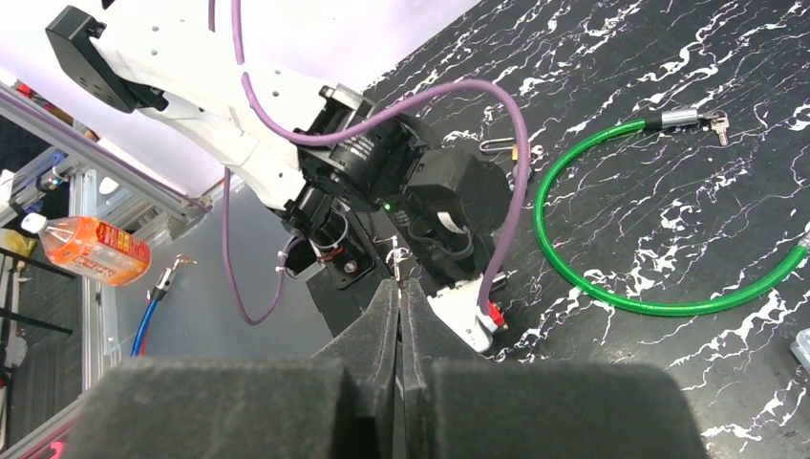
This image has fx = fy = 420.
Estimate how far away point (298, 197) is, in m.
0.547
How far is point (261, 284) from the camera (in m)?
0.693
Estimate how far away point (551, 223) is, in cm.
55.1
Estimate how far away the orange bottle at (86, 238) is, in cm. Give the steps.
Physical span ≈ 10.2 cm
Opposite edges: (74, 272), (95, 218)
Span in pixels = √((95 - 74)² + (272 - 218)²) = 58 px
Depth = focal length × physical span / span in pixels = 420 × 10.2 / 58 = 73.9 cm
